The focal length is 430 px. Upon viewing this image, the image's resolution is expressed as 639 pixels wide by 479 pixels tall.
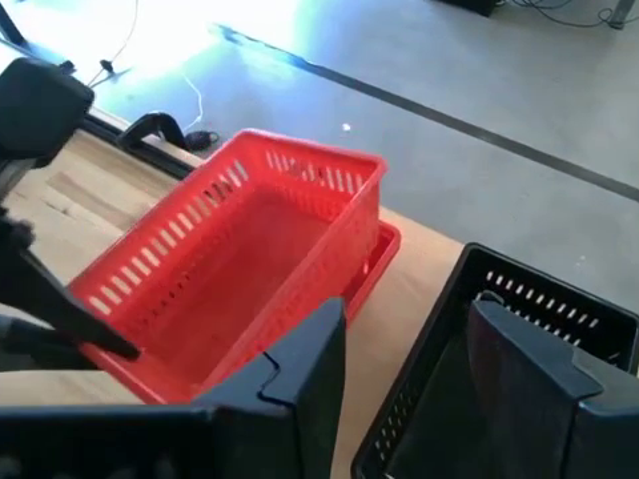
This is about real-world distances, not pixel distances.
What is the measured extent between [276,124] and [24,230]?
1.644 meters

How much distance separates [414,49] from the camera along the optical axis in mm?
2010

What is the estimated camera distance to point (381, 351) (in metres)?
0.292

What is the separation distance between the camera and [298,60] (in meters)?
2.020

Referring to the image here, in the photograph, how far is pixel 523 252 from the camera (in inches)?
51.28

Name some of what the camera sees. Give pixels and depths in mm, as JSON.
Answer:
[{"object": "black basket", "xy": [447, 386], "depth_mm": 276}]

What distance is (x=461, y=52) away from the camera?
1.972 meters

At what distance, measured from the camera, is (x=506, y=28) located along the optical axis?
6.793 ft

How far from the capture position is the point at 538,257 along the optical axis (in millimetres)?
1284

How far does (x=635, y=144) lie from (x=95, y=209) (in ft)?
5.972

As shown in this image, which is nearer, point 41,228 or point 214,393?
point 214,393

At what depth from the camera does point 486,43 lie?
2003 millimetres

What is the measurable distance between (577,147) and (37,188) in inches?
65.91

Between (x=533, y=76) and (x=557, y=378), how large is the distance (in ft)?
6.952

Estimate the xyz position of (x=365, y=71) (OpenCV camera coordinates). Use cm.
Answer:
(21.0, -75.5, 192.8)

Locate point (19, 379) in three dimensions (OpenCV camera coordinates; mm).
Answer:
(-290, 137, 452)

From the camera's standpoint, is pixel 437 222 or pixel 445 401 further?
pixel 437 222

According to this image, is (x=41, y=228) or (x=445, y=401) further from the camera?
(x=41, y=228)
